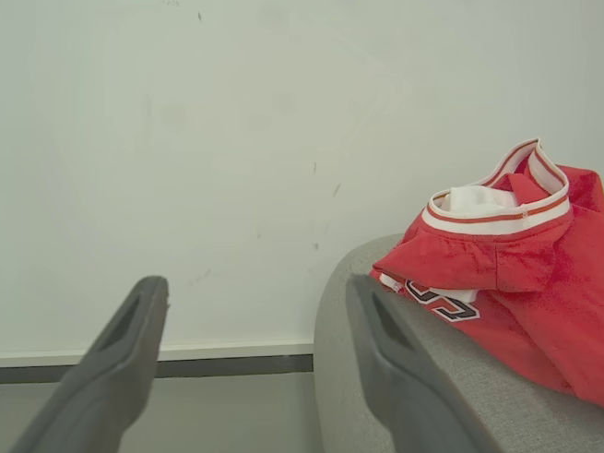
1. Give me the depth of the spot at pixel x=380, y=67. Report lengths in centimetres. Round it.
The spot at pixel x=380, y=67 is at a depth of 63 centimetres.
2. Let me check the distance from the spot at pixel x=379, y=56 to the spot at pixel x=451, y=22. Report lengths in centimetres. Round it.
Straight-line distance, the spot at pixel x=379, y=56 to the spot at pixel x=451, y=22: 10 centimetres.
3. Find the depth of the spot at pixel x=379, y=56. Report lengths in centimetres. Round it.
The z-distance from the camera to the spot at pixel x=379, y=56 is 63 centimetres.
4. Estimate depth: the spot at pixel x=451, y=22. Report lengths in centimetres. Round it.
The range from the camera to the spot at pixel x=451, y=22 is 62 centimetres.
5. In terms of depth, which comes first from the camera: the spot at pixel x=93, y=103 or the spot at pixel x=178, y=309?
Of the two, the spot at pixel x=93, y=103 and the spot at pixel x=178, y=309, the one nearest the camera is the spot at pixel x=93, y=103.
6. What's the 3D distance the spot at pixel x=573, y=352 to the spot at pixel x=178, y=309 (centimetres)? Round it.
The spot at pixel x=178, y=309 lies at a distance from the spot at pixel x=573, y=352 of about 60 centimetres.
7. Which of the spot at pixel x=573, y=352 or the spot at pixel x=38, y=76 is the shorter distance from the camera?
Weighing the spot at pixel x=573, y=352 against the spot at pixel x=38, y=76 for camera distance, the nearer is the spot at pixel x=573, y=352.
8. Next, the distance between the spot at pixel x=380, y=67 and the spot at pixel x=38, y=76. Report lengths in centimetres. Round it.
The straight-line distance between the spot at pixel x=380, y=67 and the spot at pixel x=38, y=76 is 46 centimetres.
